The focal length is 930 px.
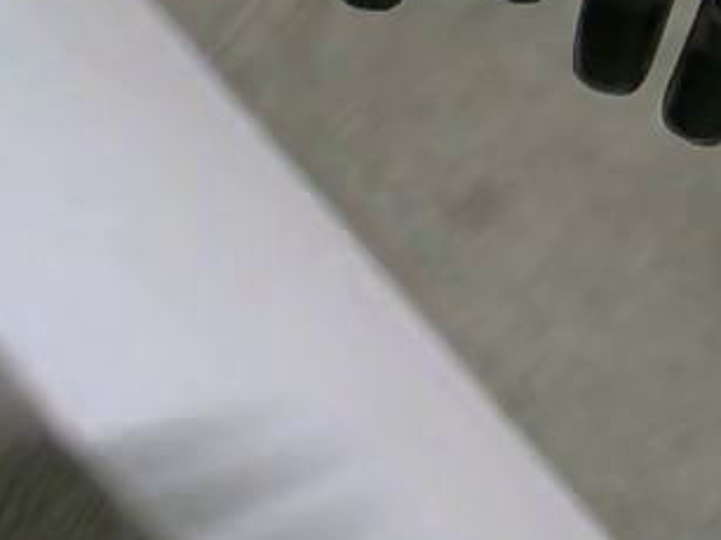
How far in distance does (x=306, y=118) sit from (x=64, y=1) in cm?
16.2

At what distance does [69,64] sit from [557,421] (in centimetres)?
33.8

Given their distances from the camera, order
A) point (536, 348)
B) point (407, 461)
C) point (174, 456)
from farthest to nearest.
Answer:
point (536, 348) > point (407, 461) > point (174, 456)

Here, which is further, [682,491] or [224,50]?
[224,50]

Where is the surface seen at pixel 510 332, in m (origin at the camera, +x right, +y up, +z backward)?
(0.089, -0.038, -0.552)

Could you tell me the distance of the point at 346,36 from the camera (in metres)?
0.596

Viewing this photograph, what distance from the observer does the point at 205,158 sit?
523 millimetres

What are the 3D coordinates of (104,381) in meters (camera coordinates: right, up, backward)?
(-0.101, -0.044, -0.362)

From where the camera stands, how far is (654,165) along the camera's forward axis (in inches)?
20.32

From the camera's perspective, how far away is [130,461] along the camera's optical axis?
0.342 m

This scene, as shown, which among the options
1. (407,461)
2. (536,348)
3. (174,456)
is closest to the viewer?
(174,456)

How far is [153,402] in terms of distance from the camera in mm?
371

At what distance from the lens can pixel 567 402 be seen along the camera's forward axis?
537 millimetres

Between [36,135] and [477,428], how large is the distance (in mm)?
275

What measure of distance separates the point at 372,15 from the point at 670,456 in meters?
0.318

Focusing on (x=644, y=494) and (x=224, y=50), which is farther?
(x=224, y=50)

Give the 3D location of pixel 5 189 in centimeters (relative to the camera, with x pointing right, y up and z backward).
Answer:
(-15.3, 3.5, -39.8)

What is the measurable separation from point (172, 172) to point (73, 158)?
6.1 cm

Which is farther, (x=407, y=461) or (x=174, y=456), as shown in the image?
(x=407, y=461)

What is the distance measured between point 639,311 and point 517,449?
0.103m

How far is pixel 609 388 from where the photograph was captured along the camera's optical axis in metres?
0.527

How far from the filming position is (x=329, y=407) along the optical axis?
44.0 cm

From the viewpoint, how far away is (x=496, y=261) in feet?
1.821
